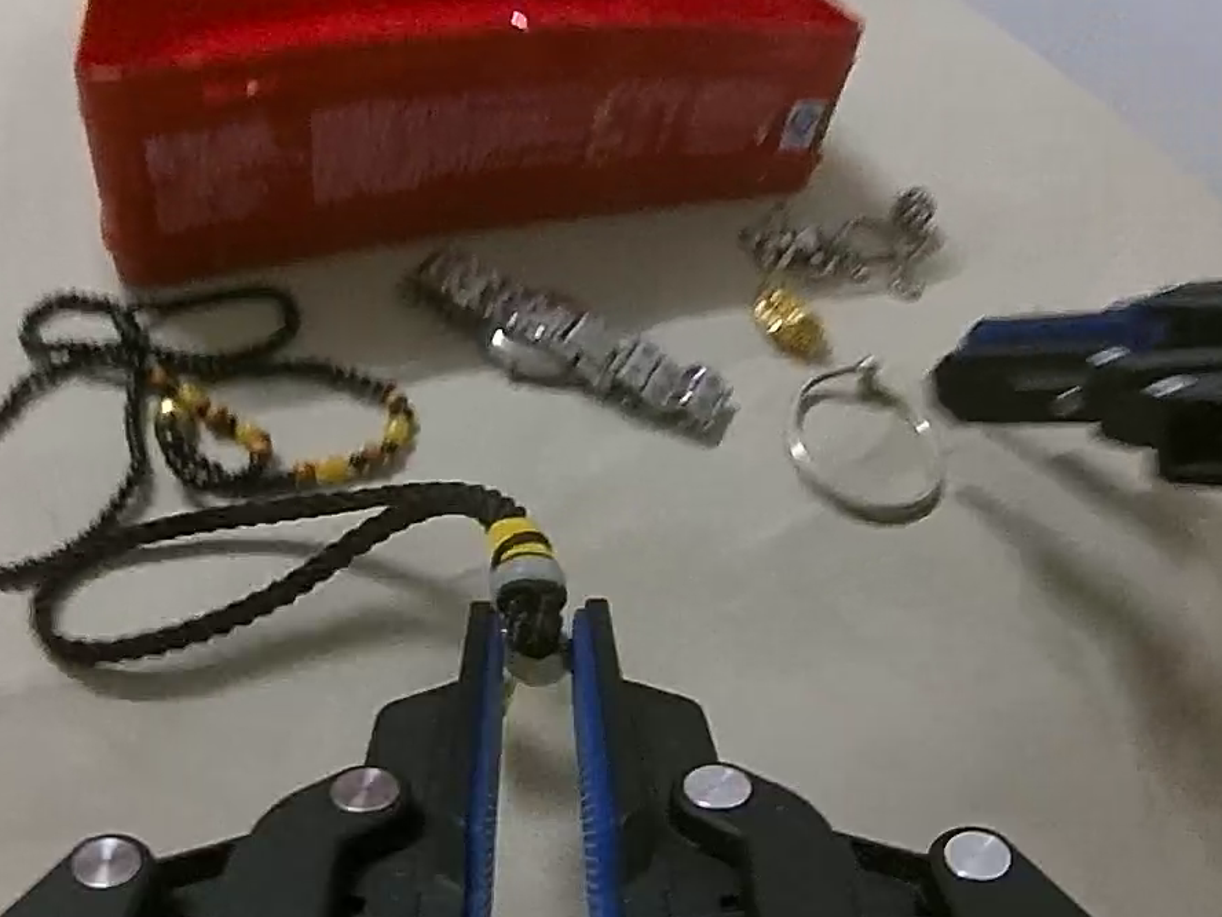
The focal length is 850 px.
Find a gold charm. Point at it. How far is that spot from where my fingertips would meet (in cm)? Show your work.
Where the fingertips would meet: pixel (534, 629), depth ≈ 13.1 cm
Gold charm: pixel (791, 325), depth ≈ 23.2 cm
Ahead = object depth - fingertip depth = 23.2 - 13.1 = 10.1 cm
Right of the fingertips ≈ 7.3 cm
Down from the fingertips ≈ -5.9 cm
Total distance = √(ahead² + right² + down²) = √(10.1² + 7.3² + (-5.9)²) = 13.8 cm
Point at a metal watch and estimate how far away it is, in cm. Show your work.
Location: (531, 332)
Edge pixels: (408, 276), (726, 423)
Span in pixels = √((726 - 408)² + (423 - 276)²) = 350 px
Real span ≈ 9.3 cm
Depth = focal length · real span / span in pixels = 850 · 9.3 / 350 = 22.6 cm
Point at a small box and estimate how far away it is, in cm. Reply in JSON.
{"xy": [317, 53], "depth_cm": 19.0}
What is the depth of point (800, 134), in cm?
27.3
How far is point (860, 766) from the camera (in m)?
0.15
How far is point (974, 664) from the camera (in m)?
0.17
